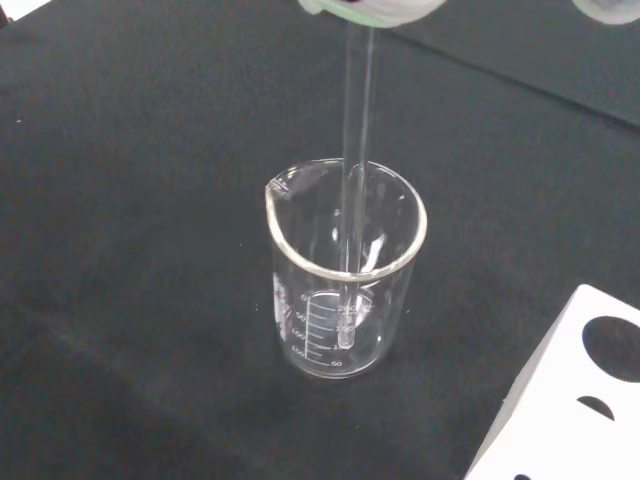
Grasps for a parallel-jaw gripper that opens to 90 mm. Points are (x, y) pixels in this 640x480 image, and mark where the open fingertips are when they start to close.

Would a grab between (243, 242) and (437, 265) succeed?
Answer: Yes

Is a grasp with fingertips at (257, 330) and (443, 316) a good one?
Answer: No

